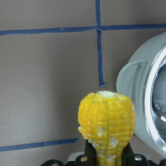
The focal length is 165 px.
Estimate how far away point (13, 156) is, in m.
0.353
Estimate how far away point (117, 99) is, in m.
0.141
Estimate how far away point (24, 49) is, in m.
0.341
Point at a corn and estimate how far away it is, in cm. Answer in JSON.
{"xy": [106, 123], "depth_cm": 13.1}
